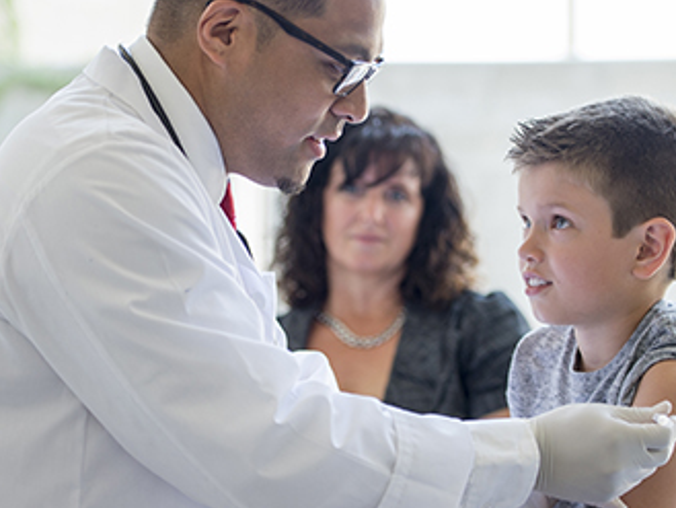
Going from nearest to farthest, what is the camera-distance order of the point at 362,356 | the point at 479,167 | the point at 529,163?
the point at 529,163
the point at 362,356
the point at 479,167

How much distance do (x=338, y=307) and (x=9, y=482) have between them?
1.20m

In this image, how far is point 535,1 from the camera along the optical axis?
2540 mm

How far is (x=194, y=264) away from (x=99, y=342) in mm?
136

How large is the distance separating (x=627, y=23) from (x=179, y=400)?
1.78 meters

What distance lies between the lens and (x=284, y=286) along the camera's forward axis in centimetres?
236

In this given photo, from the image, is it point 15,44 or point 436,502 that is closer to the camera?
point 436,502

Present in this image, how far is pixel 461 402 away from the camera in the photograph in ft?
6.96

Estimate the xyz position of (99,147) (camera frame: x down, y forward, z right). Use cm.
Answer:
(-12, 118, -27)

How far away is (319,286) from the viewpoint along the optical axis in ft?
7.65

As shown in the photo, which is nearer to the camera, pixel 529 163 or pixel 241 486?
pixel 241 486

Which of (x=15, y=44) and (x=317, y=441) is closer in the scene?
(x=317, y=441)

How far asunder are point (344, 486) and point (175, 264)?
1.00 feet

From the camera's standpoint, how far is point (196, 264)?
3.80 feet

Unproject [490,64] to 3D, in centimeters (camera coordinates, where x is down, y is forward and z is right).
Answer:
(-46, 258, 37)

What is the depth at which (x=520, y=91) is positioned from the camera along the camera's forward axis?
258 cm

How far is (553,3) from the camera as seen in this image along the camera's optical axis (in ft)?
8.32

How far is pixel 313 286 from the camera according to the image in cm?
233

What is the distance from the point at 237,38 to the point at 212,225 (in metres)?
0.26

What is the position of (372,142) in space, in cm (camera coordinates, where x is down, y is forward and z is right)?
(-24, 223, 7)

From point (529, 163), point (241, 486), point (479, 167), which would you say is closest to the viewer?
point (241, 486)

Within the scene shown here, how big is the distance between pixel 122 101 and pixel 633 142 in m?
0.65

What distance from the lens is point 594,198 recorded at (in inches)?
51.8
